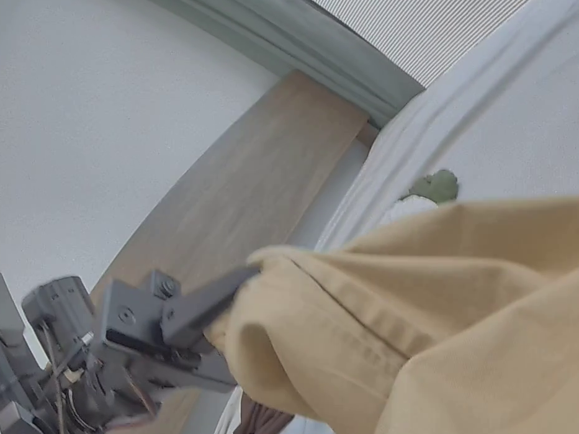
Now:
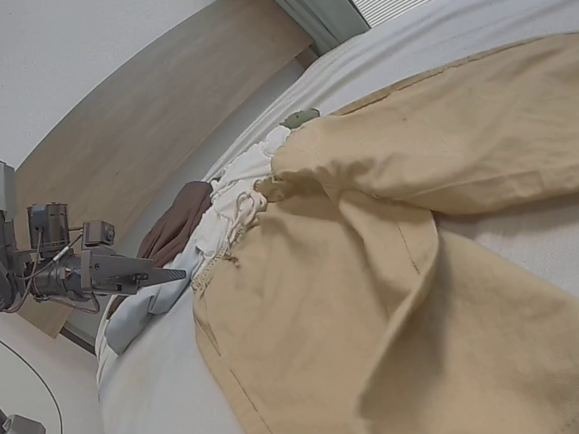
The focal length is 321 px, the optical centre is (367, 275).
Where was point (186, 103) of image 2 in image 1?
[260, 204]
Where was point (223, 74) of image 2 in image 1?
[290, 166]
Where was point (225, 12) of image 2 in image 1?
[274, 105]
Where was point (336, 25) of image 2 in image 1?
[391, 92]
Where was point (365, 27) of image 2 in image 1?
[420, 86]
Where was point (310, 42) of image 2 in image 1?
[367, 118]
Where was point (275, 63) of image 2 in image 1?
[340, 146]
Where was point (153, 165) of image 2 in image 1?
hidden
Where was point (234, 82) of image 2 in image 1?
[304, 172]
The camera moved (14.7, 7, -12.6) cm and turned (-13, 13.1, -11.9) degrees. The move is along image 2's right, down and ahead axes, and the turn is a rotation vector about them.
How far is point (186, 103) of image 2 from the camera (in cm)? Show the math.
Match in image 1: (260, 204)
Lens distortion: too large to triangulate
Estimated depth ≈ 93.0 cm
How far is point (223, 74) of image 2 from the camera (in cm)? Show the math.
Match in image 1: (290, 166)
Lens distortion: too large to triangulate
Estimated depth ≈ 100.3 cm
